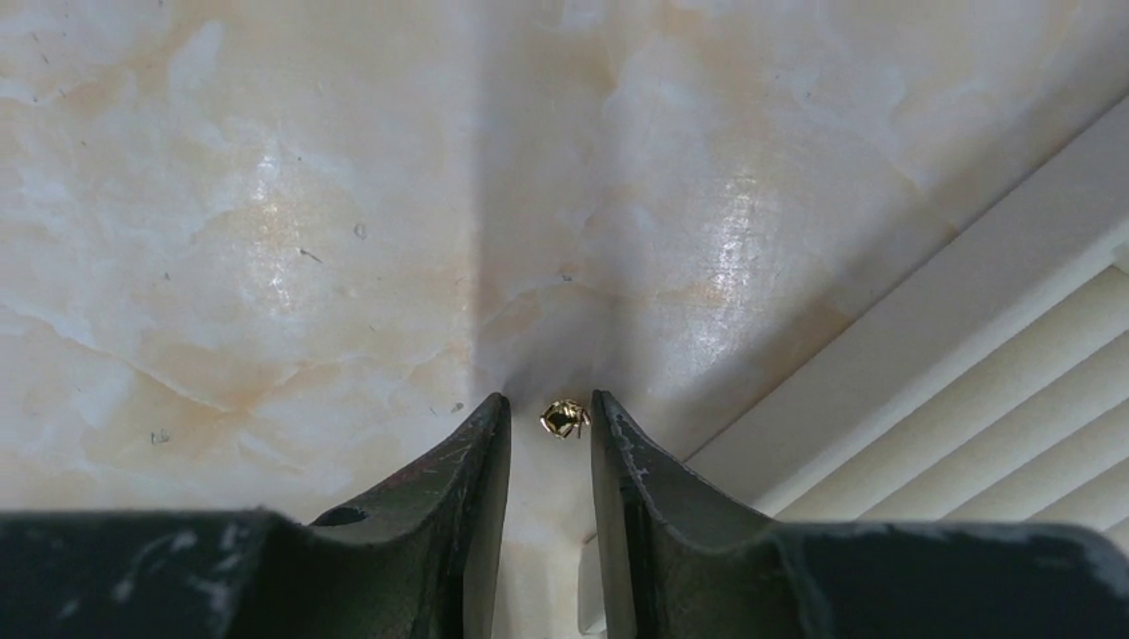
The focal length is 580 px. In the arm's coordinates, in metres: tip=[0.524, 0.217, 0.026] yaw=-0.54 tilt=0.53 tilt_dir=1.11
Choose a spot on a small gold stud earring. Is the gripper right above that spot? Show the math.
Small gold stud earring: pixel (566, 418)
Going straight down, the gripper lands at: (549, 399)
Offset right in the image ≈ 0.004 m
Offset up in the image ≈ -0.005 m
Image right, in the arm's axes = (cos(yaw), sin(yaw)) = (cos(-0.54), sin(-0.54)) = (0.858, -0.514)
Image up, in the arm's axes = (-sin(yaw), cos(yaw)) = (0.514, 0.858)
Move = offset right × image right + offset up × image up = 0.004 × (0.858, -0.514) + (-0.005) × (0.514, 0.858) = (0.001, -0.006) m
Target = tip + move = (0.524, 0.217) + (0.001, -0.006) = (0.525, 0.211) m
Length of the move = √(0.001² + (-0.006)²) = 0.006 m
Lined up (within 0.02 m)? 0.006 < 0.02, so yes
